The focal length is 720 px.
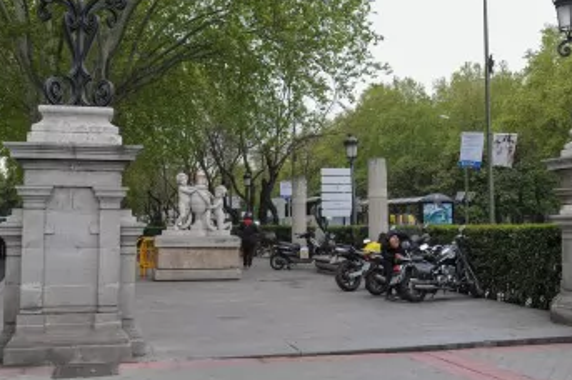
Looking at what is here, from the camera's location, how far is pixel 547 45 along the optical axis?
4768 cm

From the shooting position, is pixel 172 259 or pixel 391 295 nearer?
pixel 391 295

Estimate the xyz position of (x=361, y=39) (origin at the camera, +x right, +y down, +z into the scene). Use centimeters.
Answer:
(233, -469, 2229)

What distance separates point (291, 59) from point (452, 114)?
36120 mm

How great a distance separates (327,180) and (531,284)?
40.1 ft

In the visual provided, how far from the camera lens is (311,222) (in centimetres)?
3806

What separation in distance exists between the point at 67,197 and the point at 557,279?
7.51 m

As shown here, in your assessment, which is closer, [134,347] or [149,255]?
[134,347]

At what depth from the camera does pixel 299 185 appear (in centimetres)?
2740

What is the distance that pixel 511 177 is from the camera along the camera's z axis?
1517 inches

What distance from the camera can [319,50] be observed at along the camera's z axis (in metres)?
20.2

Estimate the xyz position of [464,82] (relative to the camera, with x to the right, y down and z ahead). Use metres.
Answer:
(13.79, -8.31, 55.51)

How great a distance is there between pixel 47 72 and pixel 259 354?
12.6 meters

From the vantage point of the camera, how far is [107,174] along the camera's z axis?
7827 mm

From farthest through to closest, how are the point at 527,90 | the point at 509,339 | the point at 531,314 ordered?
the point at 527,90
the point at 531,314
the point at 509,339

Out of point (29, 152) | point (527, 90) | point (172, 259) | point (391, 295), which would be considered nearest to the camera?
point (29, 152)

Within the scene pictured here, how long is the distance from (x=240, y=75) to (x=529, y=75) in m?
34.3

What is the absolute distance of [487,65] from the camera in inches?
793

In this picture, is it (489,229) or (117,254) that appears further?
(489,229)

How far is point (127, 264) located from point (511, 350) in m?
4.67

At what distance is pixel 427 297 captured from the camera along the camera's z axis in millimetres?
13794

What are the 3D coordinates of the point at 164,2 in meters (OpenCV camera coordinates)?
(-3.34, -5.15, 19.69)

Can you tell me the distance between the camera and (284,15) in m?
18.1
